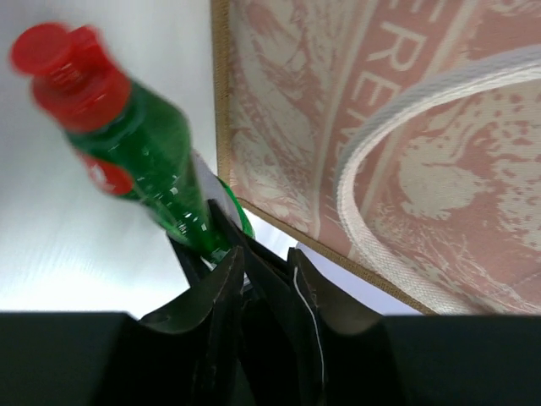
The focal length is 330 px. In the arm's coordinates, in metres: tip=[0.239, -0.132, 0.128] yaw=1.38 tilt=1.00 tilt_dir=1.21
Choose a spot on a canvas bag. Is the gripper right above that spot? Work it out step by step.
Canvas bag: at (380, 152)
Spot straight below the gripper: (190, 200)
Error right in the picture ~ 0.080 m
Error up in the picture ~ 0.002 m
Picture right, in the arm's axes = (cos(yaw), sin(yaw)) = (cos(1.38), sin(1.38)) = (0.190, 0.982)
Picture up, in the arm's axes = (-sin(yaw), cos(yaw)) = (-0.982, 0.190)
Move = error right * picture right + error up * picture up = 0.080 * (0.190, 0.982) + 0.002 * (-0.982, 0.190) = (0.013, 0.079) m
Target = tip + move = (0.239, -0.132) + (0.013, 0.079) = (0.252, -0.053) m
Length of the move = sqrt(0.013**2 + 0.079**2) = 0.080 m
Lined up (within 0.02 m)? 0.080 >= 0.02, so no
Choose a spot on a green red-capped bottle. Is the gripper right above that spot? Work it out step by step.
Green red-capped bottle: at (144, 161)
Spot straight below the gripper: (190, 200)
Error right in the picture ~ -0.008 m
Error up in the picture ~ 0.032 m
Picture right, in the arm's axes = (cos(yaw), sin(yaw)) = (cos(1.38), sin(1.38)) = (0.190, 0.982)
Picture up, in the arm's axes = (-sin(yaw), cos(yaw)) = (-0.982, 0.190)
Move = error right * picture right + error up * picture up = -0.008 * (0.190, 0.982) + 0.032 * (-0.982, 0.190) = (-0.033, -0.002) m
Target = tip + move = (0.239, -0.132) + (-0.033, -0.002) = (0.206, -0.134) m
Length of the move = sqrt((-0.033)**2 + (-0.002)**2) = 0.033 m
Lined up (within 0.02 m)? 0.033 >= 0.02, so no
